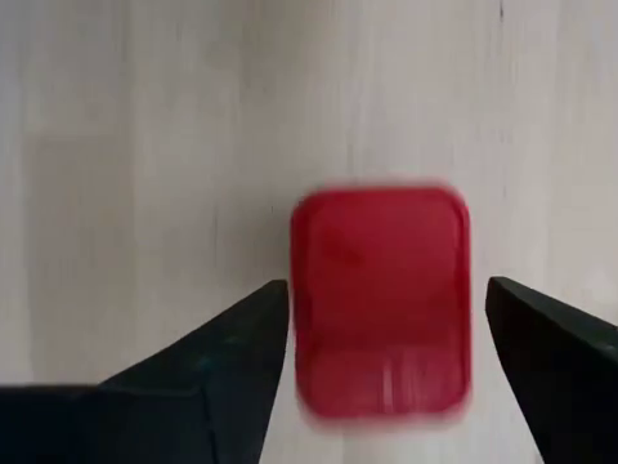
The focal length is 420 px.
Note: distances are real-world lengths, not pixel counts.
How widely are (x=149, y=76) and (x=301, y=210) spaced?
0.391ft

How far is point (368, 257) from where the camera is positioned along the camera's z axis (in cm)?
10.4

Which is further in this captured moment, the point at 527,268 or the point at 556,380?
the point at 527,268

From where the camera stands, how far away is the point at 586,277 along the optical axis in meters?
0.185

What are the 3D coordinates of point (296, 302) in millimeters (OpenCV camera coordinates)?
(-3, 18, 108)

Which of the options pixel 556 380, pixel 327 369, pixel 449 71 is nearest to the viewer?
pixel 556 380

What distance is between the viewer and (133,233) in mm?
190

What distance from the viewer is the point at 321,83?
0.602 feet

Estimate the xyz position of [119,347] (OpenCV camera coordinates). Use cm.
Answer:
(-8.4, 5.1, 19.4)

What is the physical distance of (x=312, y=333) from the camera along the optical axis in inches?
4.18

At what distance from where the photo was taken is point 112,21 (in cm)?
18.5

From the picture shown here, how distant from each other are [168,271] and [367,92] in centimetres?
11.8

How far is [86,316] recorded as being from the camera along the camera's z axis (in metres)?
0.193

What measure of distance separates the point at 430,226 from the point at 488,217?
0.096 metres

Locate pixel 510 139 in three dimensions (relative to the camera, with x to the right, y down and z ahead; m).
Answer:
(0.091, -0.042, 0.182)

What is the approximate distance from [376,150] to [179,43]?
96 mm

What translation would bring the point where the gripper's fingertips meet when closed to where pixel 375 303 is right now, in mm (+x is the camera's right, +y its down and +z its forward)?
(-3, -1, -3)

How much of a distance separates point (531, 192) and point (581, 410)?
0.139 metres

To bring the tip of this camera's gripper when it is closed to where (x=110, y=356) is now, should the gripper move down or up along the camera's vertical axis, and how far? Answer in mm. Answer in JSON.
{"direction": "down", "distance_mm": 36}

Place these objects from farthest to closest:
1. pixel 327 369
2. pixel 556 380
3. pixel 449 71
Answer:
pixel 449 71, pixel 327 369, pixel 556 380

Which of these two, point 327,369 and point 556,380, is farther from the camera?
point 327,369

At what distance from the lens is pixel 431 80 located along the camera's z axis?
0.182 metres

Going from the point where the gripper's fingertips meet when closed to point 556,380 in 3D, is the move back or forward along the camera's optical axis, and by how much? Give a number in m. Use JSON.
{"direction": "back", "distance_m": 0.036}

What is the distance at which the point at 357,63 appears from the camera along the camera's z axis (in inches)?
7.19

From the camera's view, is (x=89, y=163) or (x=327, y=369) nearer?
(x=327, y=369)

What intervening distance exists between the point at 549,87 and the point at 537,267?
8.2 cm

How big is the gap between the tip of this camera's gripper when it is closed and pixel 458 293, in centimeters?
1.9
